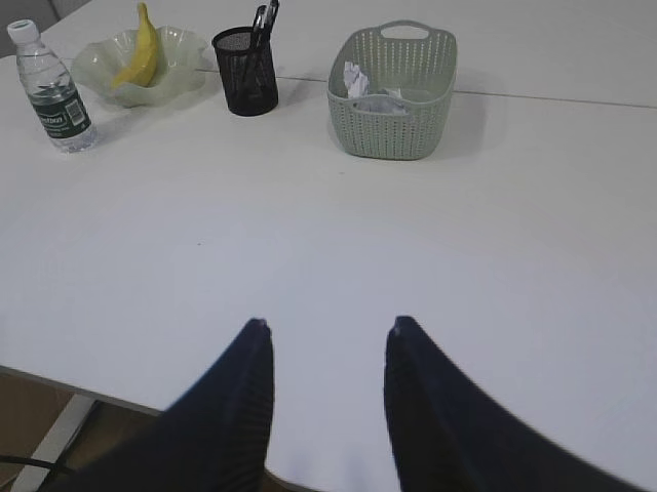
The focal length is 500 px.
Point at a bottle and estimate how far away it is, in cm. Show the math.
Pixel: (46, 81)
Edges: (27, 95), (70, 76)
Apparent span = sqrt((70 - 27)^2 + (95 - 76)^2) = 47 px
Real span: about 5.8 cm
Distance = focal length * real span / apparent span = 500 * 5.8 / 47 = 61.7 cm
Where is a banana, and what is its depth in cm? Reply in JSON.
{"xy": [140, 72], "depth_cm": 81.8}
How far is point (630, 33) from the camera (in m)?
0.849
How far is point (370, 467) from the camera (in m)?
0.381
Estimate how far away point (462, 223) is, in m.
0.557
